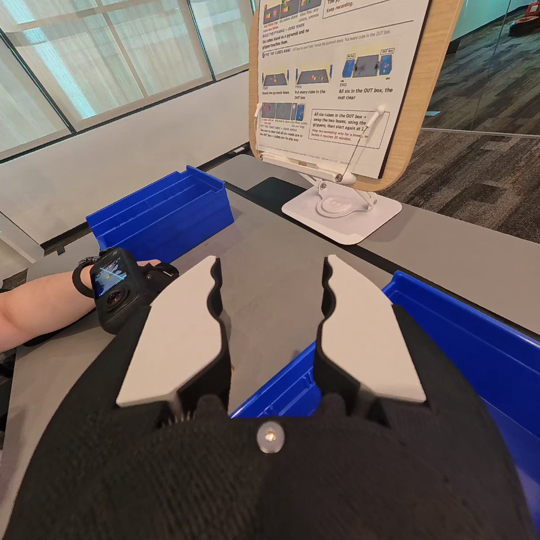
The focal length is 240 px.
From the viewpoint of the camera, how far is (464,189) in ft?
5.167

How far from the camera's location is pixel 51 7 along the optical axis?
74.56 inches

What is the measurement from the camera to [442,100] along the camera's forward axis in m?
2.787

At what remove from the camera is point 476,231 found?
39.4cm

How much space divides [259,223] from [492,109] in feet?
10.502

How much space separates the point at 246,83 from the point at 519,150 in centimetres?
277.4

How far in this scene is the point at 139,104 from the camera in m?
2.458

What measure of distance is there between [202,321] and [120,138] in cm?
306.9

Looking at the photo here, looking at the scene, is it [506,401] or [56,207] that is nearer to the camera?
[506,401]

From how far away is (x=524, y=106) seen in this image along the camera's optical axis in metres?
2.215

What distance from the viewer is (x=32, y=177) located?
2.191 metres

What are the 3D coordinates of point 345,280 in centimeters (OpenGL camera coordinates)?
(3.3, -0.5, -10.5)

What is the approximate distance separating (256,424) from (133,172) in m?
3.145

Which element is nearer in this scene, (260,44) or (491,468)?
(491,468)

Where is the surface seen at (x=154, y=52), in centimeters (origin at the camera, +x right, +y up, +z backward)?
(-111.2, 211.8, -235.0)

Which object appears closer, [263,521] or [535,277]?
[263,521]

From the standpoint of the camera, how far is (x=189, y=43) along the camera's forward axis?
247.0 cm

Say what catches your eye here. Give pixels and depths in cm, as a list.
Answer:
- instruction sheet (338, 75): 31.8 cm
- blue box (471, 348): 22.4 cm
- white stand (341, 212): 50.4 cm
